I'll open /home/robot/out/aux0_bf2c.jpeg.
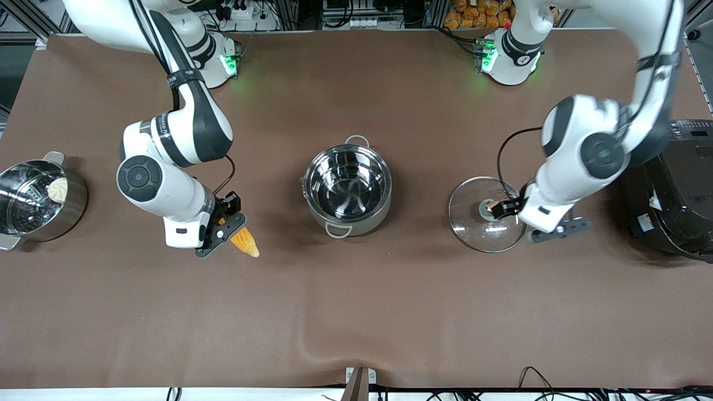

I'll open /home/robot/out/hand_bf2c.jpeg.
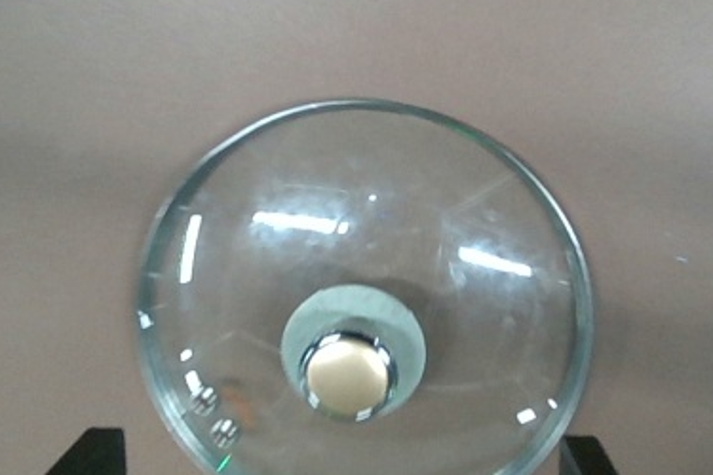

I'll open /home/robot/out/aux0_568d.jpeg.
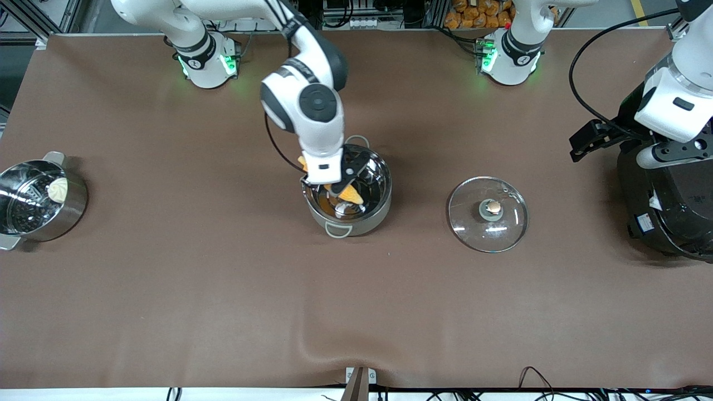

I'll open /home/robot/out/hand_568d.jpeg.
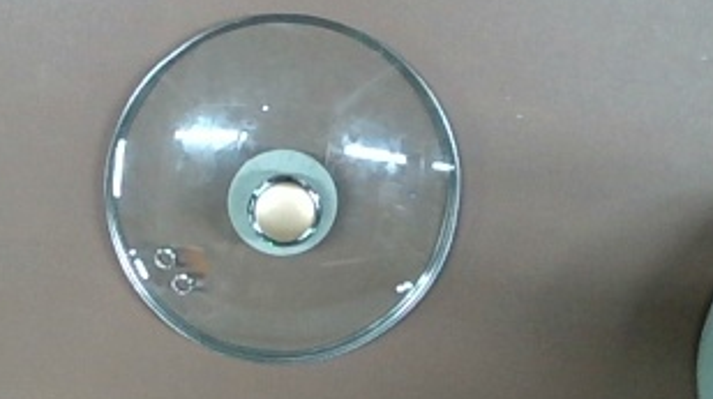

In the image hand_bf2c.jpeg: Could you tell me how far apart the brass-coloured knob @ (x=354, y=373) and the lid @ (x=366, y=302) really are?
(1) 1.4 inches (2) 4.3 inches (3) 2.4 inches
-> 1
